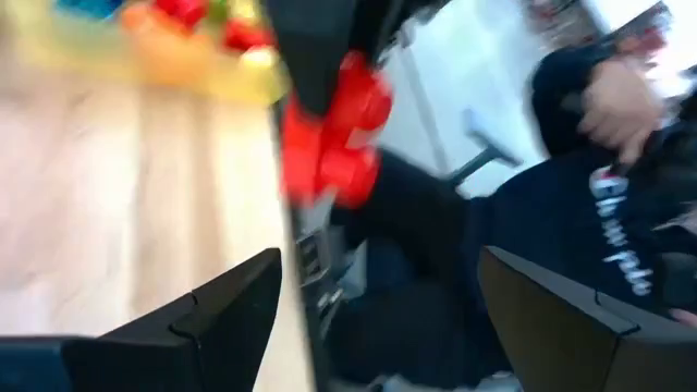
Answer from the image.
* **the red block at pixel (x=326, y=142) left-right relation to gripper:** left
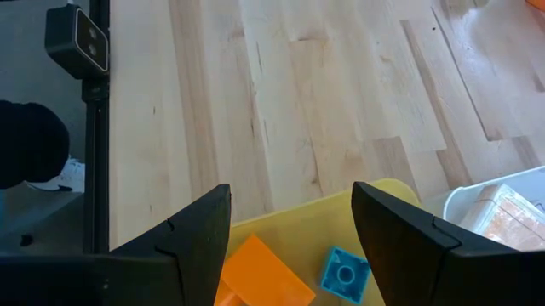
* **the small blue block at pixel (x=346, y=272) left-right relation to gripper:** right
